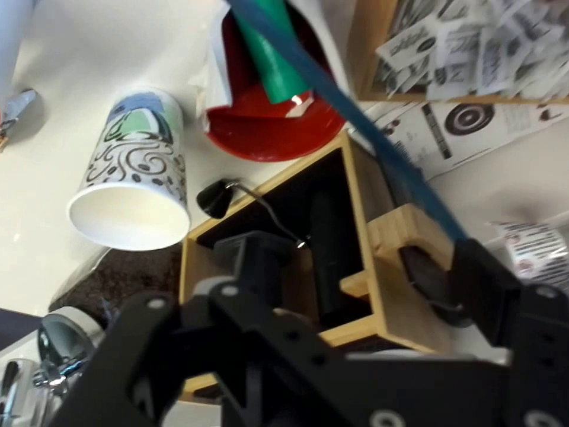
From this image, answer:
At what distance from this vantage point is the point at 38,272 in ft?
2.03

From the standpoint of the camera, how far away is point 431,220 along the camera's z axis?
1.172ft

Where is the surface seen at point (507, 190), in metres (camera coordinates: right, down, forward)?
(0.216, -0.022, 0.427)

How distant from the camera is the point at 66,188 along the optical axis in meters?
0.47

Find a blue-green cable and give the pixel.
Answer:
[347,110]

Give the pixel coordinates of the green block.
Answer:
[273, 59]

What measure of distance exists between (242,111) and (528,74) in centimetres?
18.6

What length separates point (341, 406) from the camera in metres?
0.07

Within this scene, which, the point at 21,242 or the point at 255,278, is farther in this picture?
the point at 21,242

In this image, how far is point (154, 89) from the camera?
363 millimetres

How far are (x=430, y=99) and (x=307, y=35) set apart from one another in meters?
0.09

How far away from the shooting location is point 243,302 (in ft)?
0.36

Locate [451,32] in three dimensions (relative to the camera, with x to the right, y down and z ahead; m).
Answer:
(0.097, -0.106, 0.257)

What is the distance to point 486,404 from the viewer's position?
0.08m

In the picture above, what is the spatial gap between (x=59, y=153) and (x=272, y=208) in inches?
8.83

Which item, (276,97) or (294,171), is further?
(294,171)

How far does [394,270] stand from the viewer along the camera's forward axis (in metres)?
0.36

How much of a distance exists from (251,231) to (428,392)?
411mm

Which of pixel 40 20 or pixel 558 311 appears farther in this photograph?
pixel 40 20
